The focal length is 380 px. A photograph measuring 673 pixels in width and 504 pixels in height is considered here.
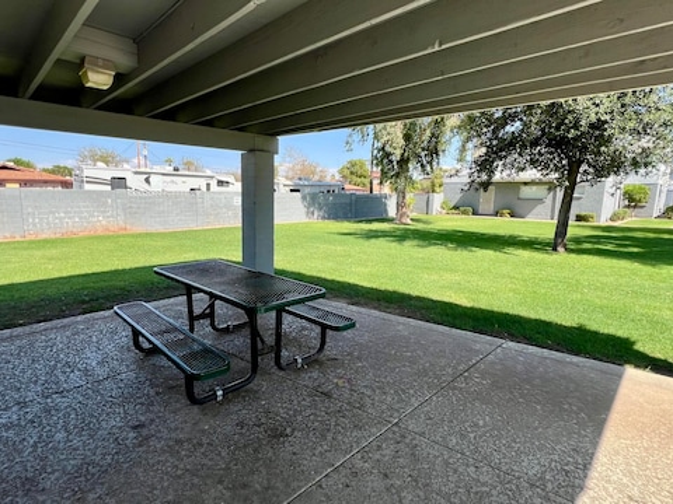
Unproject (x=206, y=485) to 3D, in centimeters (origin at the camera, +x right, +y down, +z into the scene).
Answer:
(-66, 117, 184)

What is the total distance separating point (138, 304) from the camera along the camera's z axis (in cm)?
358

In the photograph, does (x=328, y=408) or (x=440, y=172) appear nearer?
(x=328, y=408)

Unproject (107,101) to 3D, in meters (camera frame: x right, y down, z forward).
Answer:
(-2.35, -1.54, 3.64)

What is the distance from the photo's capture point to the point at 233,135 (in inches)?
195

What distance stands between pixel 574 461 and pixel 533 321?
2.90 metres

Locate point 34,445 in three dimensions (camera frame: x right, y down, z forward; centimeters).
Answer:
(-176, 113, 203)

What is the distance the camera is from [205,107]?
3.98 meters

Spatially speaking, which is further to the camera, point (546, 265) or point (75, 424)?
point (546, 265)

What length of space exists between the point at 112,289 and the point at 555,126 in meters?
10.0

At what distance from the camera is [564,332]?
14.9 feet

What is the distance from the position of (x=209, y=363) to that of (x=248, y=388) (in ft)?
1.58

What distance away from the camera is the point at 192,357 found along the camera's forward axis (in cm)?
256

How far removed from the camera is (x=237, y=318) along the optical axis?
4.38 metres

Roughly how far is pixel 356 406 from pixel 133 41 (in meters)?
3.13

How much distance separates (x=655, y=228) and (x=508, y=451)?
2205cm

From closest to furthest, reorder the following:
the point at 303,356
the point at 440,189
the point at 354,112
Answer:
the point at 303,356, the point at 354,112, the point at 440,189

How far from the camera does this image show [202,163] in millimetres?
46105

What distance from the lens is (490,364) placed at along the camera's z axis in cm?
346

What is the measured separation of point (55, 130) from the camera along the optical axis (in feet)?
11.7

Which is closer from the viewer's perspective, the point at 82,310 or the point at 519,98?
the point at 519,98

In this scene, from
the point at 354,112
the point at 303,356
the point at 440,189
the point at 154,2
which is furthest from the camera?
the point at 440,189

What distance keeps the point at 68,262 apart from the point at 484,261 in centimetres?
948
